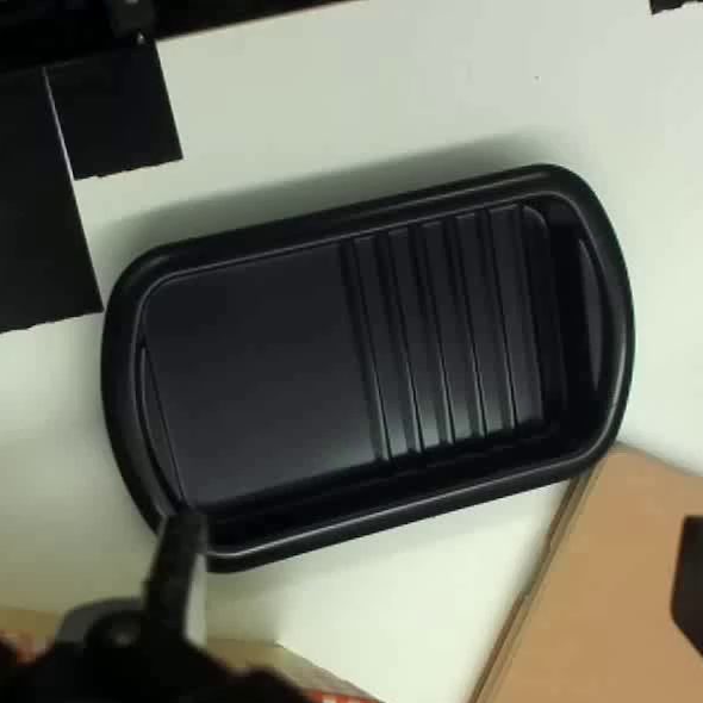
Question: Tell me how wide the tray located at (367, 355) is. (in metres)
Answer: Somewhere near 0.151 m.

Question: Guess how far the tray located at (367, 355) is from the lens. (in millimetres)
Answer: The tray located at (367, 355) sits about 427 mm away.

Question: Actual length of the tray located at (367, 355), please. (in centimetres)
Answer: close to 25.4 cm

